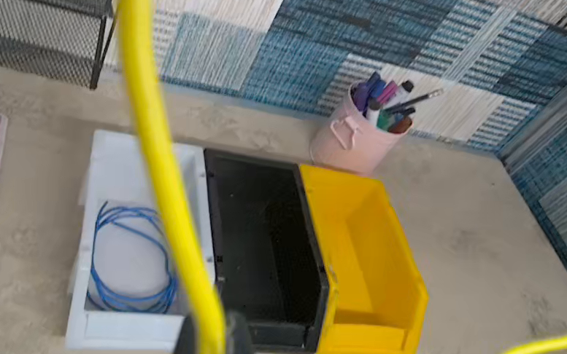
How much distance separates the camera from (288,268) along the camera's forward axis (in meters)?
0.582

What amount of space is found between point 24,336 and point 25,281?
4.6 cm

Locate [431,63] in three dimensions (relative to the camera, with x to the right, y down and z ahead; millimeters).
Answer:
(235, -179, 811)

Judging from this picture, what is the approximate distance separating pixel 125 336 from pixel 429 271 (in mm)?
432

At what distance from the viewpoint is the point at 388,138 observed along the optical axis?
66.7cm

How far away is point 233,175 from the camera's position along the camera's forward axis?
580 millimetres

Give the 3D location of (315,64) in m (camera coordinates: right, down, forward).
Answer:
(0.047, -0.169, 0.762)

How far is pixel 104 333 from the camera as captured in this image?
438 mm

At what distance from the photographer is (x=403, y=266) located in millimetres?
608

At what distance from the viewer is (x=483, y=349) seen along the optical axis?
0.695 m

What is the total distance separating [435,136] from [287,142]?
1.121 feet

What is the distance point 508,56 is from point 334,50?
299 millimetres

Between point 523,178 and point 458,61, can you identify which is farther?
point 523,178

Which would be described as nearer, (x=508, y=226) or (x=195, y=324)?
(x=195, y=324)

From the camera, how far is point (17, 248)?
0.471 m

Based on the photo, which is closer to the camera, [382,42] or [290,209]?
[290,209]

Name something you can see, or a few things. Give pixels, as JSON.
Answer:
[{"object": "blue cable", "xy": [133, 266]}]

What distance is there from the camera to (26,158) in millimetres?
523
